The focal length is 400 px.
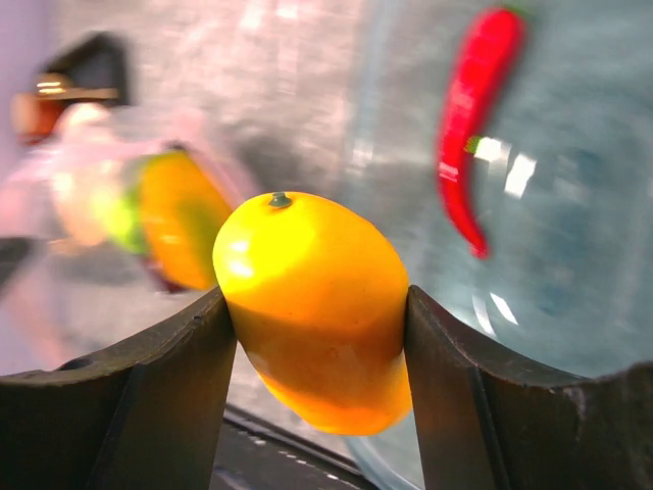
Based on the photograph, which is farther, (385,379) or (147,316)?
(147,316)

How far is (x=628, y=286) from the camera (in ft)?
0.798

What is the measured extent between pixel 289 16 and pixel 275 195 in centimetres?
31.9

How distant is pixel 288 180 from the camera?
38.9 cm

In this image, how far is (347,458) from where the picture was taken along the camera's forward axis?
1.235 ft

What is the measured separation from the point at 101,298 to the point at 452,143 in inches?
23.04

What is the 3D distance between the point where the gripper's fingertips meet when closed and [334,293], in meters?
0.036

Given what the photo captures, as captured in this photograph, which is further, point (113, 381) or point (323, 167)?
point (323, 167)

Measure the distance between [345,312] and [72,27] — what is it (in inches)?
28.38

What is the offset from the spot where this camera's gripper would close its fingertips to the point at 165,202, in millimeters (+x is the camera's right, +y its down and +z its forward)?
(-110, -46, 123)

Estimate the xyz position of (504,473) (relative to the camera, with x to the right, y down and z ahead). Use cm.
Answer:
(2.7, 3.7, 6.3)

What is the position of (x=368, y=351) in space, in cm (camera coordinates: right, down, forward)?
(1.1, 3.3, 12.3)

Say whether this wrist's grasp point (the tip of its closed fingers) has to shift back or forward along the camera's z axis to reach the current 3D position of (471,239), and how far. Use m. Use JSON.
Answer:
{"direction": "forward", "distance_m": 0.133}

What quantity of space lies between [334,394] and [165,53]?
49.0 cm

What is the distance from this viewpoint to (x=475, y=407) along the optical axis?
6.8 centimetres

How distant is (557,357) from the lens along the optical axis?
268mm

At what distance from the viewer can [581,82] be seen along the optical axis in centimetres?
24.9

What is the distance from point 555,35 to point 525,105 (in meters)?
0.045

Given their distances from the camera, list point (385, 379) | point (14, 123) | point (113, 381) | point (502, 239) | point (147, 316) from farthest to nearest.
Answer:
1. point (14, 123)
2. point (147, 316)
3. point (502, 239)
4. point (385, 379)
5. point (113, 381)

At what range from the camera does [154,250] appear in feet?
0.908

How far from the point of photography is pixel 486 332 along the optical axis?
0.294m

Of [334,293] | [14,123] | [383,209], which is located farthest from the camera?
[14,123]

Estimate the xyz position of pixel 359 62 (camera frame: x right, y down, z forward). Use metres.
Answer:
(0.021, -0.151, 0.335)

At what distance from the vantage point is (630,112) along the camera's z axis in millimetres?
236

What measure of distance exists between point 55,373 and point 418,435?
0.309 feet

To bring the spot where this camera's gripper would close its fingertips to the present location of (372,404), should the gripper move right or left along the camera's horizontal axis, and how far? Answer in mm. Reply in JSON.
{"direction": "right", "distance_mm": 19}

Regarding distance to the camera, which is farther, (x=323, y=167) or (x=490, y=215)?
(x=323, y=167)
